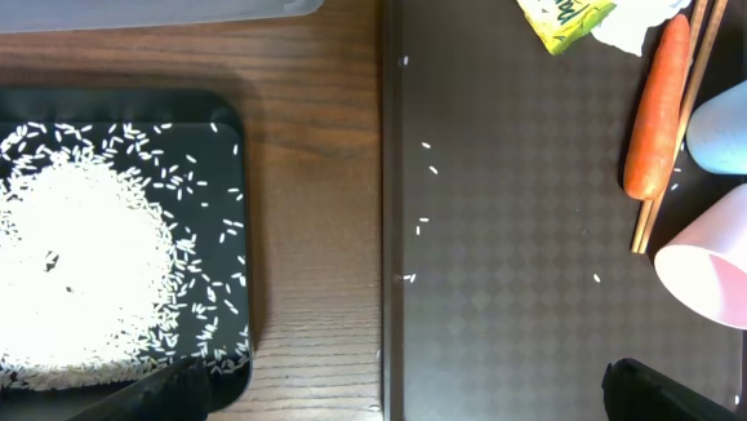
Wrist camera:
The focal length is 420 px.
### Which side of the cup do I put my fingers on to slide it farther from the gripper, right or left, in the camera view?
left

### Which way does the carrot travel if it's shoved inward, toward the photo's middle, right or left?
left

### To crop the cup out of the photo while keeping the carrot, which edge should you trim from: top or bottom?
bottom

